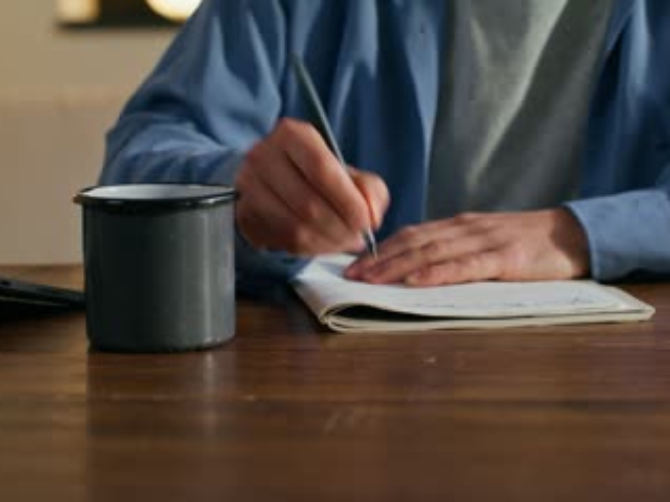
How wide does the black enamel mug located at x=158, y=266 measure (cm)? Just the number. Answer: 8.7
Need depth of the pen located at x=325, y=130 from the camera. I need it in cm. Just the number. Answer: 162.8
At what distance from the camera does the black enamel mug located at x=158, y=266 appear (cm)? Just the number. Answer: 146.4
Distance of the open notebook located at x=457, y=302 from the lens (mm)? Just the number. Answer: 1601
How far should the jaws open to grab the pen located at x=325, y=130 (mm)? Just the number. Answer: 8
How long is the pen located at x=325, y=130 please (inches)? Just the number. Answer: 5.7
